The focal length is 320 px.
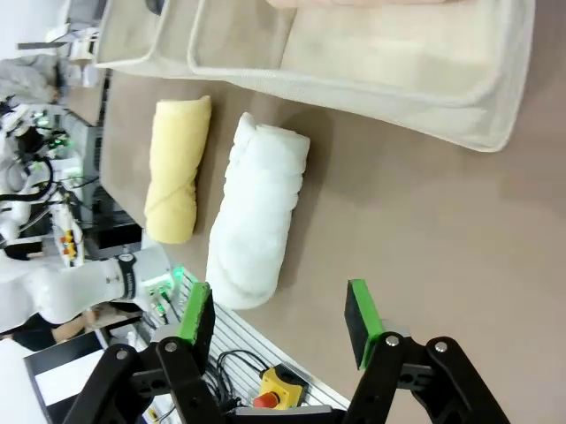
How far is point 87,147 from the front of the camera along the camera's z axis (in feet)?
4.861

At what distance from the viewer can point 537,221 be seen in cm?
20.1

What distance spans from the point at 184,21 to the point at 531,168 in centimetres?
36.4

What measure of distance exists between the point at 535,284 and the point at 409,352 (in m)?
0.192

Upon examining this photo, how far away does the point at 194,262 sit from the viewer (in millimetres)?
519

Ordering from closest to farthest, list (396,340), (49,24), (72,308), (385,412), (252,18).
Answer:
(385,412) < (396,340) < (252,18) < (72,308) < (49,24)

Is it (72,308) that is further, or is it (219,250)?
(72,308)

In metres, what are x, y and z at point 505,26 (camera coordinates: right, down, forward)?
(0.106, -0.093, 0.107)

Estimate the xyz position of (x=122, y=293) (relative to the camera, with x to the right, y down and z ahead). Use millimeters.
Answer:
(-424, 197, 756)

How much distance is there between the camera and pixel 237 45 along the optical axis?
30.9cm

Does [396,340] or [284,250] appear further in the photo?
[284,250]

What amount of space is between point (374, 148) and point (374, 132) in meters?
0.016

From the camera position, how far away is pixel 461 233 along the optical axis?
24.7 cm

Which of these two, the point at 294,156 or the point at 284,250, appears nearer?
the point at 294,156

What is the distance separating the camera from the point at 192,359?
0.314 ft

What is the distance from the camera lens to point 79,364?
3.029 feet

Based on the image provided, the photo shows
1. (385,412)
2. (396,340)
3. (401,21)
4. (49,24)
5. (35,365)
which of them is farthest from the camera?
(49,24)

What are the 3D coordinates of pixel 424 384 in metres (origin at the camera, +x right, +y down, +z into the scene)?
(0.050, 0.060, 0.098)

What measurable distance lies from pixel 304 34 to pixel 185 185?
25.8cm

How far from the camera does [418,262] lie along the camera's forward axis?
0.904 feet

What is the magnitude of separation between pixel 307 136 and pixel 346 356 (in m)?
0.250

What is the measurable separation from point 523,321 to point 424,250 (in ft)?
0.378

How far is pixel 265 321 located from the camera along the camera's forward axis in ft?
1.372
